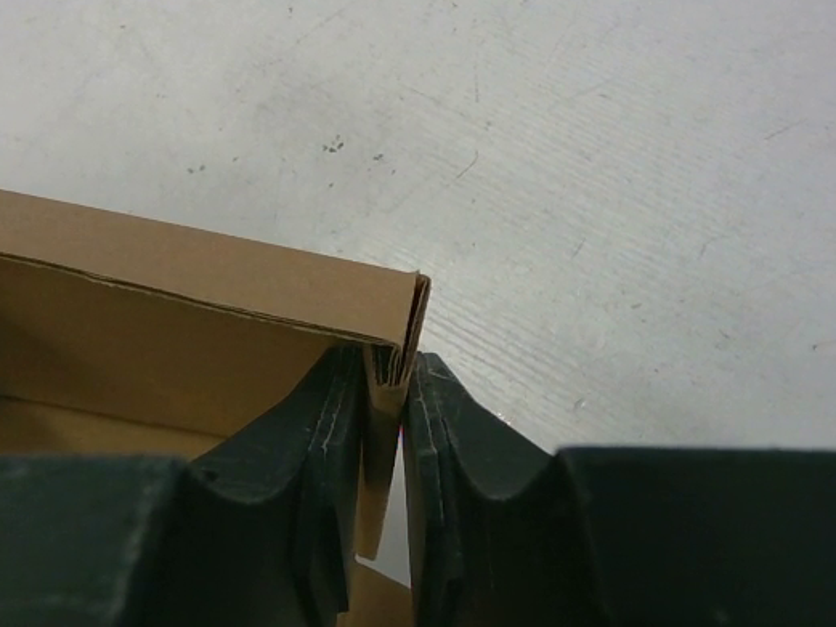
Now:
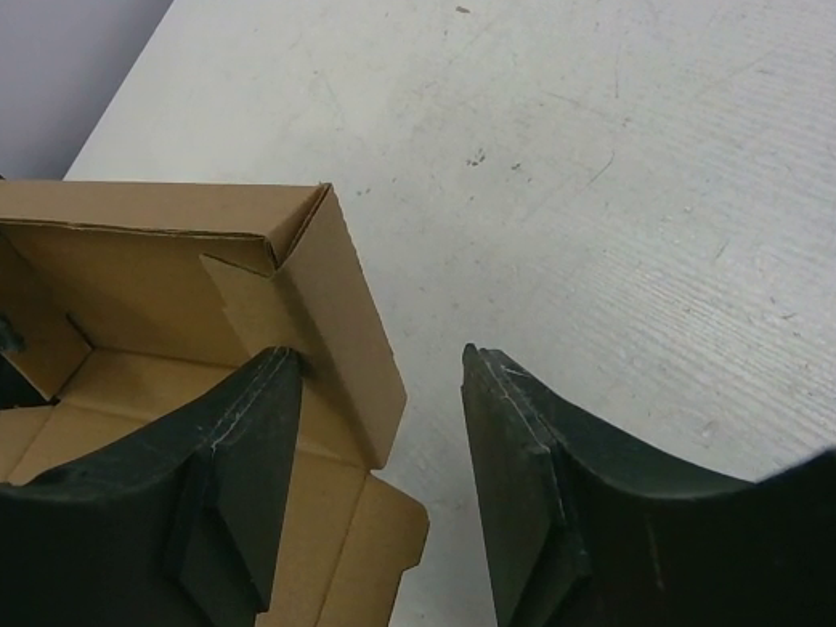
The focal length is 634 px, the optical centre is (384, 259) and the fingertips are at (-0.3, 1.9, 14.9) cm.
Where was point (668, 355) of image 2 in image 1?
[538, 341]
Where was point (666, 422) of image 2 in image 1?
[542, 403]
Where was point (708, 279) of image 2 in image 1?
[569, 273]
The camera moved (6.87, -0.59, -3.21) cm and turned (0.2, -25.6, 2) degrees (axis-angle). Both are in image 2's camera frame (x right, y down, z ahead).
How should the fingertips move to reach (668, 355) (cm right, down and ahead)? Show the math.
Match in image 1: (538, 341)
Lens distortion: small
With the camera's turn undone = (538, 341) rotated by (-0.2, 25.6, -2) degrees = (906, 352)
Shift in x = 906 - 668 = 238 px
Pixels from centre = 906 - 384 = 522 px
Depth = (focal length × move right - pixels from centre × move ahead) / shift = (634 × 6.87 - 522 × (-3.21)) / 238 = (4355.58 - (-1675.62)) / 238 = 6031.2 / 238 = 25.3 cm
Right of the camera = (x - centre x) × depth / focal length = (668 - 384) × 25.3 / 634 = 11.3 cm
Down from the camera = (y - centre y) × depth / focal length = (355 - 259) × 25.3 / 634 = 3.8 cm
Offset = (right, down, depth) - fingertips = (11.3, 3.8, 25.3) - (-0.3, 1.9, 14.9) = (11.6, 1.9, 10.4) cm
Would the fingertips close on that exact spot? no
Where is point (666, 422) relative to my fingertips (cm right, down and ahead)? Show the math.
Match in image 1: (542, 403)
Lens distortion: small
With the camera's turn undone = (542, 403) rotated by (-0.2, 25.6, -2) degrees = (916, 430)
Shift in x = 916 - 666 = 250 px
Pixels from centre = 916 - 384 = 532 px
Depth = (focal length × move right - pixels from centre × move ahead) / shift = (634 × 6.87 - 532 × (-3.21)) / 250 = (4355.58 - (-1707.72)) / 250 = 6063.3 / 250 = 24.3 cm
Right of the camera = (x - centre x) × depth / focal length = (666 - 384) × 24.3 / 634 = 10.8 cm
Down from the camera = (y - centre y) × depth / focal length = (422 - 259) × 24.3 / 634 = 6.2 cm
Offset = (right, down, depth) - fingertips = (10.8, 6.2, 24.3) - (-0.3, 1.9, 14.9) = (11.1, 4.3, 9.4) cm
Would the fingertips close on that exact spot? no
